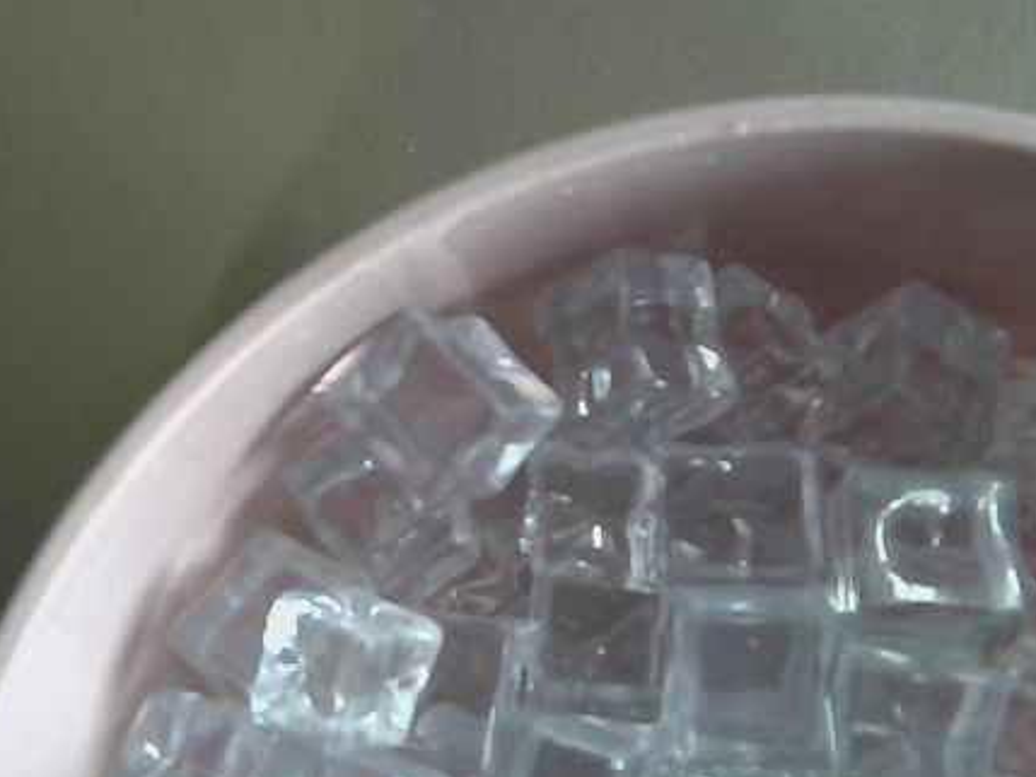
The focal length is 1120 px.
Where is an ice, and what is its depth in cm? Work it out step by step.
Location: (348, 657)
Edge pixels: (265, 643), (423, 689)
Size in pixels = √((423 - 265)² + (689 - 643)²) = 165 px
True size ≈ 2.3 cm
Depth = focal length · true size / size in pixels = 1120 · 2.3 / 165 = 15.6 cm
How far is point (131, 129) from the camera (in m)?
0.21
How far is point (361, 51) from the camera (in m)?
0.21
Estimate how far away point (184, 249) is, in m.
0.21
